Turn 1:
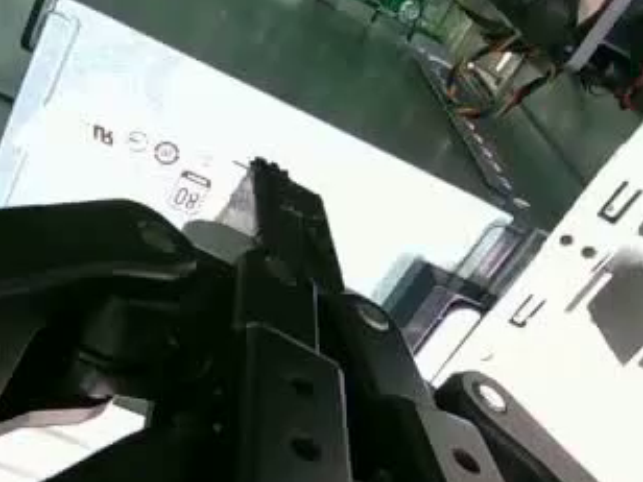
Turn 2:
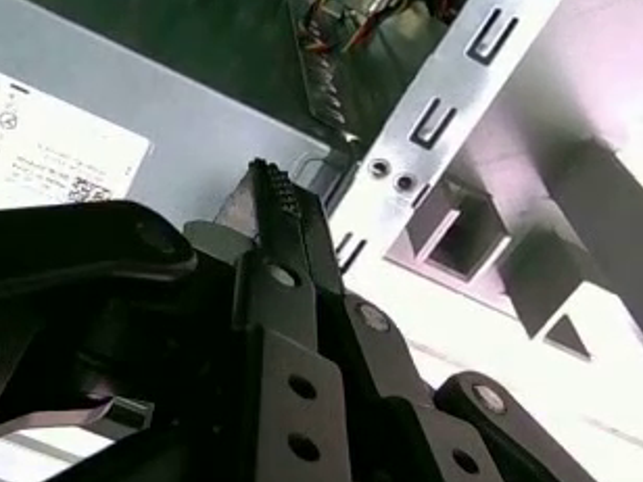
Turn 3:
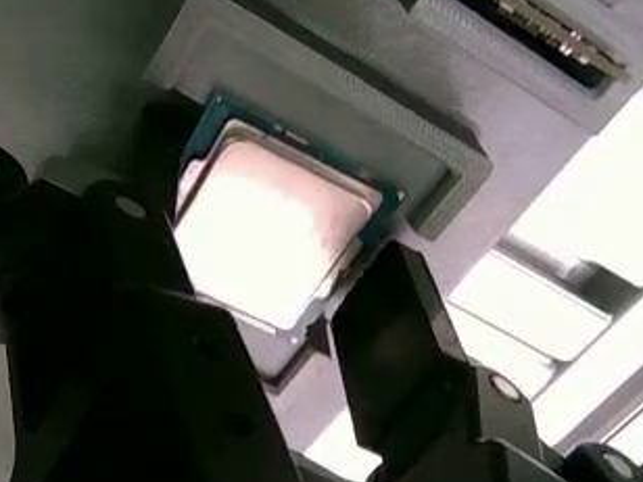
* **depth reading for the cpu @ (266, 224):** 0.143 m.
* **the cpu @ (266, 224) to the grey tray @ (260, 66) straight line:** 0.027 m.
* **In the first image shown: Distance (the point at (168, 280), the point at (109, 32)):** 0.110 m.
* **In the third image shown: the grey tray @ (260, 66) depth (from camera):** 0.133 m.
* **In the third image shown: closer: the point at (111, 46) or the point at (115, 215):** The point at (115, 215).
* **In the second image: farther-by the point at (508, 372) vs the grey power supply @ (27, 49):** 0.265 m.
